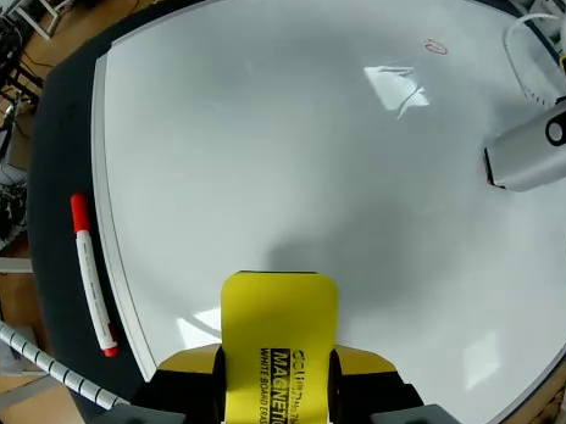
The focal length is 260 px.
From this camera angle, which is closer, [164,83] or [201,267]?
[201,267]

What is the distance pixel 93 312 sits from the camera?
0.524 feet

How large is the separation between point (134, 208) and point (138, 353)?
0.12 m

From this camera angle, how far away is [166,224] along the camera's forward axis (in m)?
0.18

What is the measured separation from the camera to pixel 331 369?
8.8 cm

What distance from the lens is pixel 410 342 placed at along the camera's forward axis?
0.520 feet

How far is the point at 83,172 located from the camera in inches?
7.57

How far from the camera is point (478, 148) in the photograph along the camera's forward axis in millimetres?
190

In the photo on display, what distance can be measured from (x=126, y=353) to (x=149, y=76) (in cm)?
26.2

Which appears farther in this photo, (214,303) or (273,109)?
(273,109)

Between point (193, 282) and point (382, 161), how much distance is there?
16.7 cm

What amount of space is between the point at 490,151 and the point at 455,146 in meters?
0.05

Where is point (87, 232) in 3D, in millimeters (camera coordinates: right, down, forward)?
(-172, 13, 178)

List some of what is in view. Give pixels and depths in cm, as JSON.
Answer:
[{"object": "eraser", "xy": [281, 317], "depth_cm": 9.1}]

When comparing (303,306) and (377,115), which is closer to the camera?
(303,306)

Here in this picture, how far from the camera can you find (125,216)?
0.18m

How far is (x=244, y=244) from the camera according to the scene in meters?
0.17

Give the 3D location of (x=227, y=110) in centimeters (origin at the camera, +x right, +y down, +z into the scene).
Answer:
(-4.5, -8.4, 19.6)
